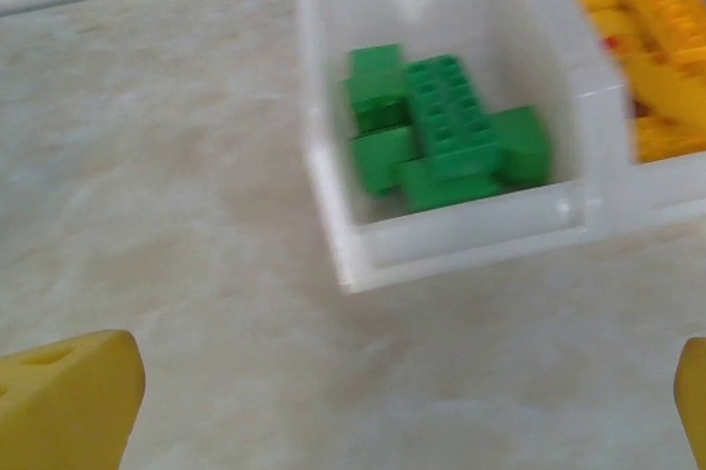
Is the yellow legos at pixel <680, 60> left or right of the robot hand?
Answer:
It's right for the yellow legos at pixel <680, 60>.
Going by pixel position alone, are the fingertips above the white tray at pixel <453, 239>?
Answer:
No.
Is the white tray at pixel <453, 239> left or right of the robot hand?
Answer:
It's right for the white tray at pixel <453, 239>.
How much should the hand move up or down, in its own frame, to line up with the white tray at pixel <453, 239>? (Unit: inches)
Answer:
It's 2.3 inches down.
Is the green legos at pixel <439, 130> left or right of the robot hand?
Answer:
It's right for the green legos at pixel <439, 130>.
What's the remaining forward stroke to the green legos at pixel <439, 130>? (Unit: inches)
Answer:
I'd say 6.2 inches.
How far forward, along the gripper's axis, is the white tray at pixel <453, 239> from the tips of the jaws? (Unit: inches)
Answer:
Roughly 4.9 inches.
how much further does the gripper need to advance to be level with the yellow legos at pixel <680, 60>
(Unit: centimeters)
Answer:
19.9 centimeters from the fingertips.
